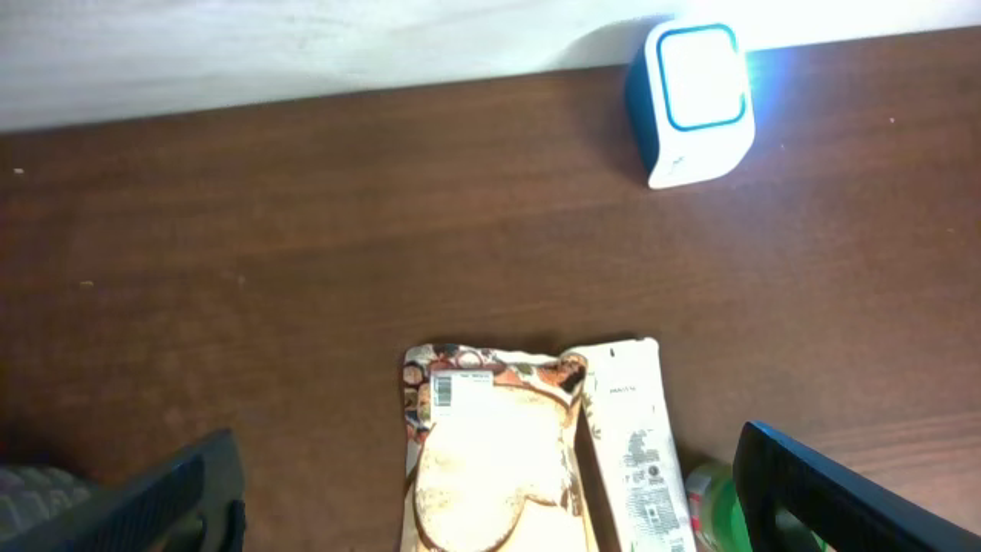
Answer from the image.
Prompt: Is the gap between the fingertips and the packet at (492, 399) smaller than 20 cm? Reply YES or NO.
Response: NO

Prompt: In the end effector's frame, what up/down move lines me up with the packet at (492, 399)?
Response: 18.4 cm down

